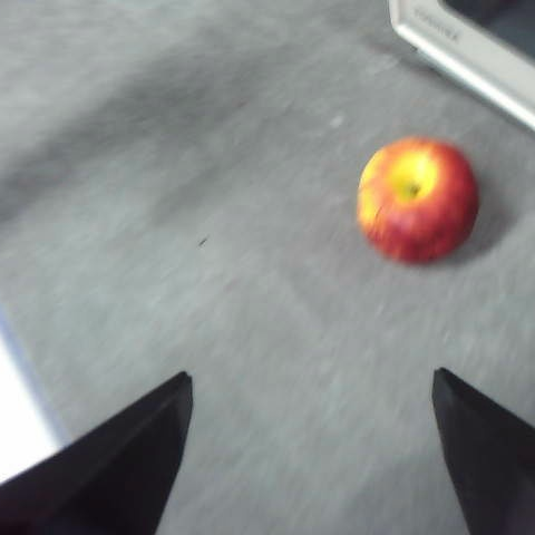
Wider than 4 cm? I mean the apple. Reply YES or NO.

YES

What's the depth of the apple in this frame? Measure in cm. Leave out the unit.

28

